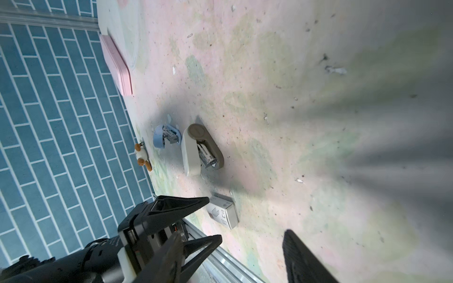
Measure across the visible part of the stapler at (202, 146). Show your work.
Physical size: about 4.4 cm
Opposite edges: (182, 153), (215, 143)
Size in pixels = sqrt((215 - 182)^2 + (153 - 143)^2) = 34 px
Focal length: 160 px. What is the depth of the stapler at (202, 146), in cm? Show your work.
Depth = focal length * physical size / size in pixels = 160 * 4.4 / 34 = 20.7 cm
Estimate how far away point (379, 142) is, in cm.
8.8
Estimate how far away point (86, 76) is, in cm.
66.3
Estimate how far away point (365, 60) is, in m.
0.083
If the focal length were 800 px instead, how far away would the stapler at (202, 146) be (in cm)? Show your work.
Depth = focal length * physical size / size in pixels = 800 * 4.4 / 34 = 103.5 cm
